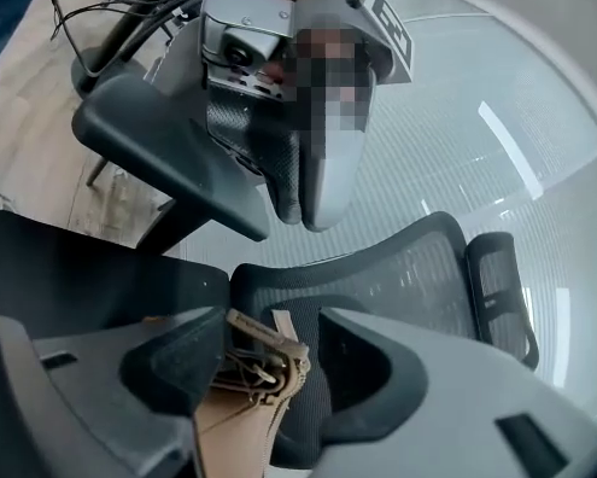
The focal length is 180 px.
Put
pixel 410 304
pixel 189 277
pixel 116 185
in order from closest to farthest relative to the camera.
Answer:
pixel 189 277 → pixel 410 304 → pixel 116 185

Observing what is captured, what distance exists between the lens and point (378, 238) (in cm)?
52.6

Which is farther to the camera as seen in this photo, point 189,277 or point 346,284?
point 346,284

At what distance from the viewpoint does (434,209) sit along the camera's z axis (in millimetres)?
482

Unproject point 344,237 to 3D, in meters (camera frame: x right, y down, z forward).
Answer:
(0.140, -0.004, 0.559)

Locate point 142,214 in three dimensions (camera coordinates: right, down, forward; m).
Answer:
(-0.654, -0.090, 0.598)

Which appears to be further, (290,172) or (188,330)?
(290,172)

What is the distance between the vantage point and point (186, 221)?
0.200m

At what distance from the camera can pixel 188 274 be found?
30.2 cm

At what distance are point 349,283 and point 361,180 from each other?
0.354 meters

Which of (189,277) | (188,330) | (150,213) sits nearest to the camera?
(188,330)

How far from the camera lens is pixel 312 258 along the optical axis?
58.1cm

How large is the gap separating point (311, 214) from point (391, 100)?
30.01 inches

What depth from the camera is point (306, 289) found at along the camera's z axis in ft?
1.189

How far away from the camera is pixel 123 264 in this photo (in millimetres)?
196

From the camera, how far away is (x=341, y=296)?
358 mm

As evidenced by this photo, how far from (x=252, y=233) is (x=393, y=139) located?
1.978 ft

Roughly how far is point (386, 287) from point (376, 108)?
64.0 cm

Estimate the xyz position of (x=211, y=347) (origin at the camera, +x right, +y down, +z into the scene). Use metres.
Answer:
(-0.033, 0.045, 0.064)

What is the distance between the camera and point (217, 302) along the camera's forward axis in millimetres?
361

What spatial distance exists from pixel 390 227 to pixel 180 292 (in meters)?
0.546

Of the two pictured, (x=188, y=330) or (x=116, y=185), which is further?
(x=116, y=185)

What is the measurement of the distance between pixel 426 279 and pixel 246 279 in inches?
15.54
